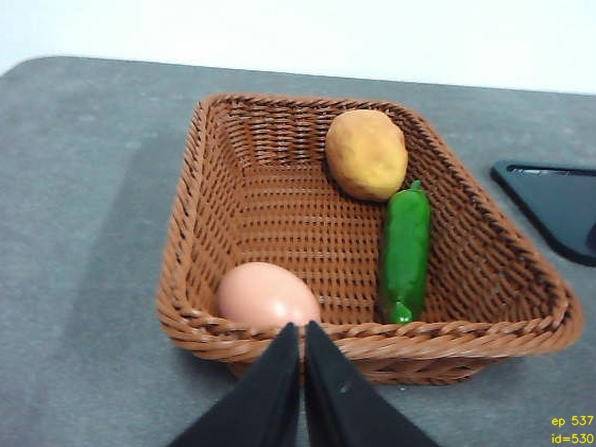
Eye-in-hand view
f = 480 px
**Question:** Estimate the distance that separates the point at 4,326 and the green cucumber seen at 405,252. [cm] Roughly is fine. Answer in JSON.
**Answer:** {"value_cm": 23}

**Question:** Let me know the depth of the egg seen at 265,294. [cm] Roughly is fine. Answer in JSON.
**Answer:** {"value_cm": 24}

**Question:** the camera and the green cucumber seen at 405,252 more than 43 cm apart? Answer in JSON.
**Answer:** {"value": false}

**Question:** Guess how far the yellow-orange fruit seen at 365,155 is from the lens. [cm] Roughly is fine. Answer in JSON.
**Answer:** {"value_cm": 36}

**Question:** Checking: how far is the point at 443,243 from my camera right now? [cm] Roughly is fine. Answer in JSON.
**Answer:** {"value_cm": 32}

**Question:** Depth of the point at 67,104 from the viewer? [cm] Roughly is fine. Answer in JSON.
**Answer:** {"value_cm": 53}

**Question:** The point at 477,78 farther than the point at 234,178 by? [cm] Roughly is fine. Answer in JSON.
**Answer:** {"value_cm": 35}

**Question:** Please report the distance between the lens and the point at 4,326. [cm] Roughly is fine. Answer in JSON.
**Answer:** {"value_cm": 27}

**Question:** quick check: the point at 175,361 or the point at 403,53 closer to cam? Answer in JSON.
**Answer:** {"value": "point at 175,361"}

